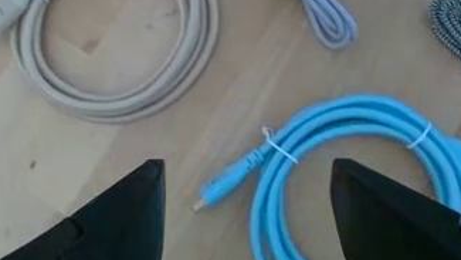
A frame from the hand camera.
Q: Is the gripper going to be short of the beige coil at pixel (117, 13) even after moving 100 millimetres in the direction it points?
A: Yes.
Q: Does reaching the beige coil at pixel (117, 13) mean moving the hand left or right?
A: Left.
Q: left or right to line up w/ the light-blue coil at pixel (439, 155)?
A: Right.
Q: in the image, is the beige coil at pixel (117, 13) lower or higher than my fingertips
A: Higher.
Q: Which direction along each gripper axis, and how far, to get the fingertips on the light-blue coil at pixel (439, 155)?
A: 133 millimetres to the right; 75 millimetres down; 153 millimetres forward.
